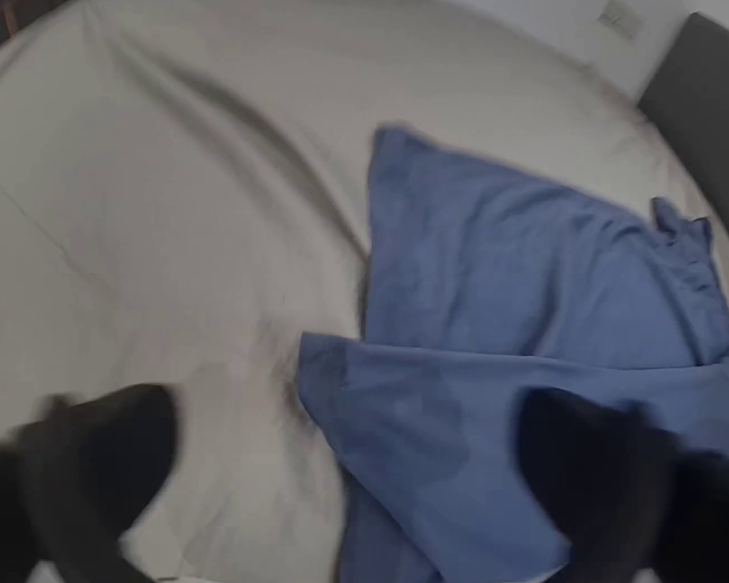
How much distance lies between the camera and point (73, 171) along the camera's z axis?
19.0 centimetres

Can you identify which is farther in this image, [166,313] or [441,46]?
[441,46]

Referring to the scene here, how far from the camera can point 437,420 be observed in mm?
167

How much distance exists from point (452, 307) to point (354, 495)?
0.13 metres

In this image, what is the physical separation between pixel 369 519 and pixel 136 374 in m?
0.15

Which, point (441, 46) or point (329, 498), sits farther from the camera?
point (441, 46)

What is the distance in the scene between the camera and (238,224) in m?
0.21

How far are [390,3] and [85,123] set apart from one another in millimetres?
746

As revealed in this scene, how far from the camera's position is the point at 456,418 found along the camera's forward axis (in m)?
0.17

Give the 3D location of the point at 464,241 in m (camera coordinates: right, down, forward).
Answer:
(0.080, -0.039, 0.245)

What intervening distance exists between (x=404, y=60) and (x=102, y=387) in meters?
0.52

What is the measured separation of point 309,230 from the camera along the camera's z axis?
215 mm

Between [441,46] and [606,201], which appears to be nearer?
[606,201]

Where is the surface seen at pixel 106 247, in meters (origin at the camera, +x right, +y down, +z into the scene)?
(-0.180, -0.023, 0.176)

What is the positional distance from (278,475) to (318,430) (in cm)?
3.4

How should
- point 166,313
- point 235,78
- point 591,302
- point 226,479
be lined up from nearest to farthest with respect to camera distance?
1. point 226,479
2. point 166,313
3. point 591,302
4. point 235,78

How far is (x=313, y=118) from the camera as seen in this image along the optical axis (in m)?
0.28

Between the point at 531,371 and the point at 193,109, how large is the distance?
357 mm

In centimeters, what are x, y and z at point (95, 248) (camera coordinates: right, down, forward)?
(-19.0, -2.2, 17.3)

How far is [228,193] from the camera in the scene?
214mm

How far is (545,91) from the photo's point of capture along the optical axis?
484mm

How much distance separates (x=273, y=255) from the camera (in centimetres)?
20.3

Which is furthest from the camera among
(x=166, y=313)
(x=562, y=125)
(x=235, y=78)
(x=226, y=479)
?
(x=562, y=125)
